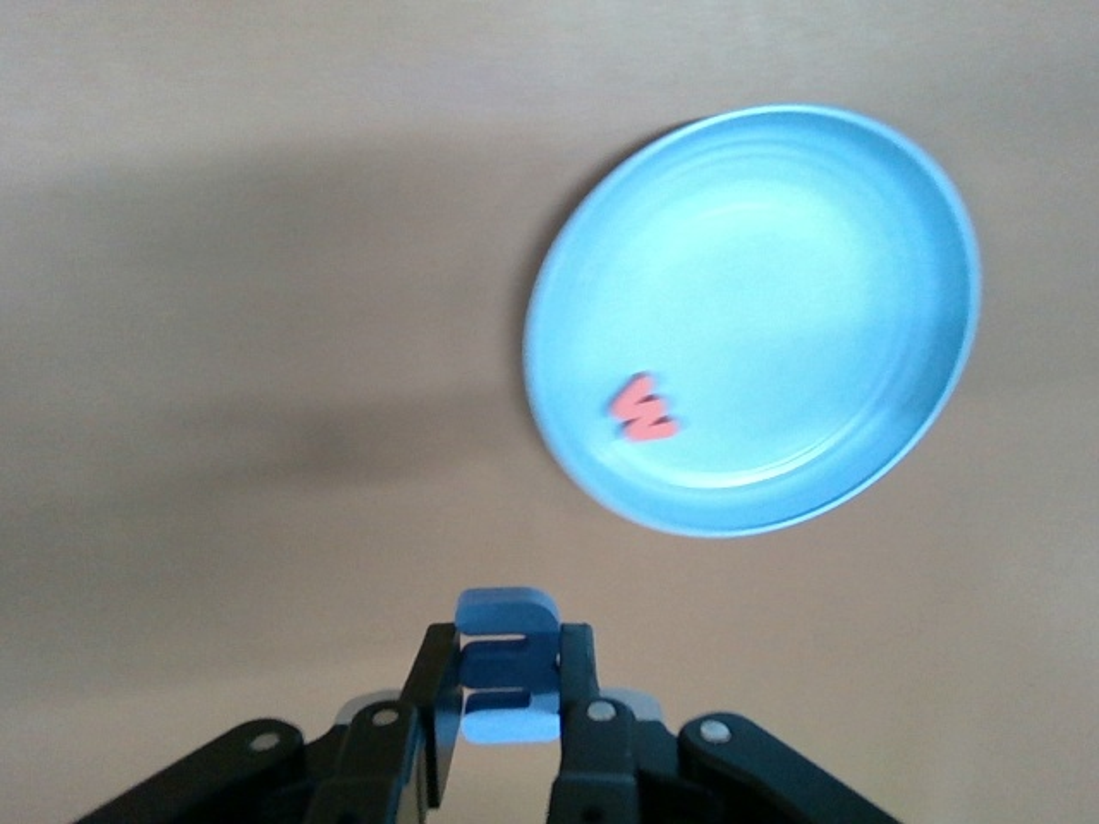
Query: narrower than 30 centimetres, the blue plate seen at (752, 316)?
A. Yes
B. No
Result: A
